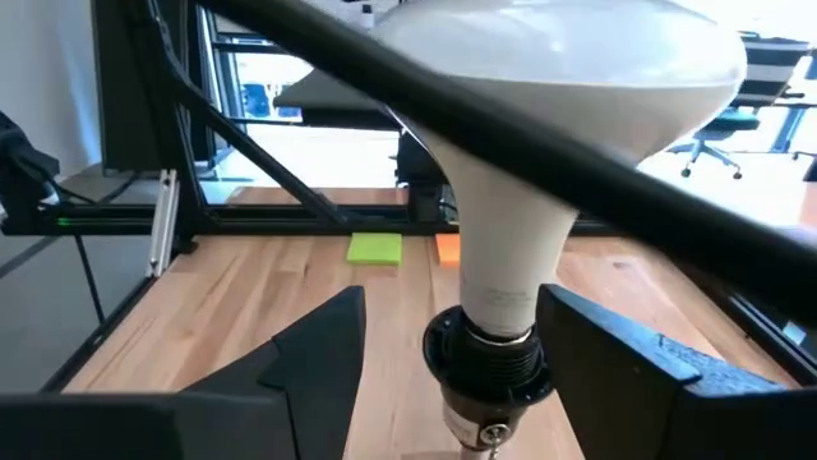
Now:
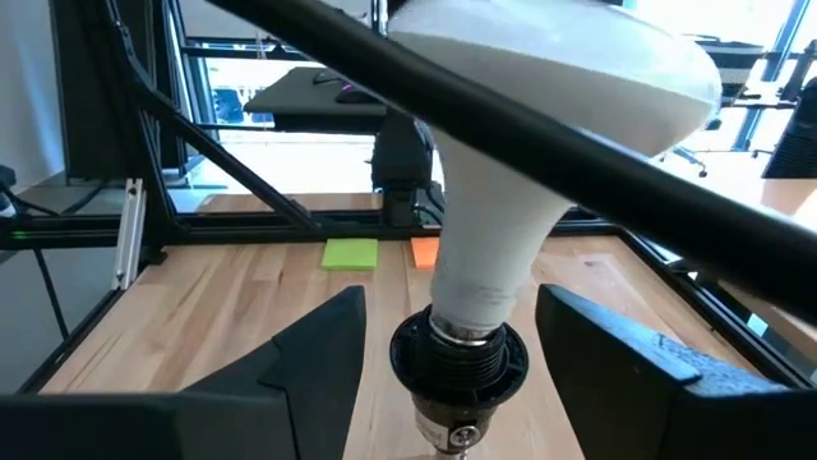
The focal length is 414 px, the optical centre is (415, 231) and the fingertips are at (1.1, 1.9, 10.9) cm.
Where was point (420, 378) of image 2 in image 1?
[453, 374]
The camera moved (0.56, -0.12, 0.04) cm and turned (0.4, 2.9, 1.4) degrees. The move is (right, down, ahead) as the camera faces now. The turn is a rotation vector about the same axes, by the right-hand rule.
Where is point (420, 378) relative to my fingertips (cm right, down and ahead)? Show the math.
Same point in image 1: (453, 374)
Lens distortion: small
Without the rotation = (453, 374) rotated by (-0.4, -2.9, -1.4) degrees = (436, 376)
Shift in x = 436 − 420 = 16 px
Pixels from centre = 436 − 415 = 21 px
Depth = (focal length × move right − pixels from centre × move ahead) / shift = (414 × 0.56 − 21 × 0.04) / 16 = (231.84 − 0.84) / 16 = 231 / 16 = 14.4 cm
Right of the camera = (x − centre x) × depth / focal length = (420 − 415) × 14.4 / 414 = 0.2 cm
Down from the camera = (y − centre y) × depth / focal length = (378 − 231) × 14.4 / 414 = 5.1 cm
Offset = (right, down, depth) − fingertips = (0.2, 5.1, 14.4) − (1.1, 1.9, 10.9) = (-0.9, 3.2, 3.5) cm
Between the fingers? no
